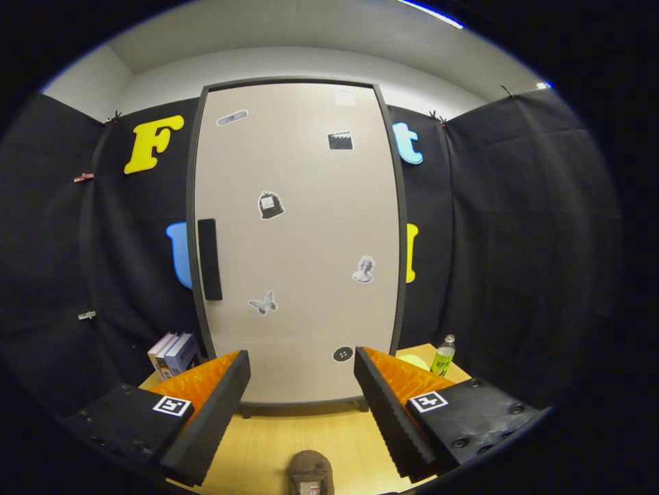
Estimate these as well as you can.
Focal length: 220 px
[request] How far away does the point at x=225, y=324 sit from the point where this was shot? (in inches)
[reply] In this image, the depth of the point at x=225, y=324 is roughly 13.7 in.
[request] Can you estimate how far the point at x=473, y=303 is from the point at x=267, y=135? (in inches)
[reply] The direct distance between the point at x=267, y=135 and the point at x=473, y=303 works out to 43.0 in.
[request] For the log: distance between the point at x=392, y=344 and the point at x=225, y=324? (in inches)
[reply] The vector from the point at x=392, y=344 to the point at x=225, y=324 has a length of 12.9 in.
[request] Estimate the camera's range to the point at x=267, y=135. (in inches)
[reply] In this image, the depth of the point at x=267, y=135 is roughly 13.3 in.
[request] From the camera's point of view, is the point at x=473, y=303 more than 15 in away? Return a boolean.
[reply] true
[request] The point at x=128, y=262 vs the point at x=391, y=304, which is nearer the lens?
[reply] In the depth comparison of the point at x=128, y=262 and the point at x=391, y=304, the closer one is the point at x=391, y=304.
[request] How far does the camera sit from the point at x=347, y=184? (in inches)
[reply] The distance from the camera to the point at x=347, y=184 is 14.5 in.
